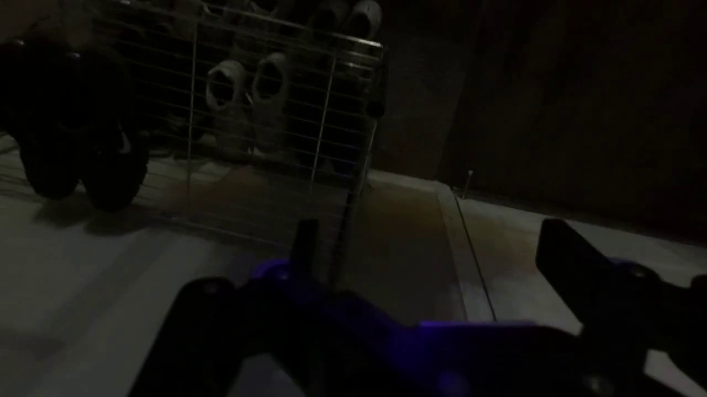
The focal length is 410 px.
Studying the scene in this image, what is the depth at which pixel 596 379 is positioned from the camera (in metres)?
0.070
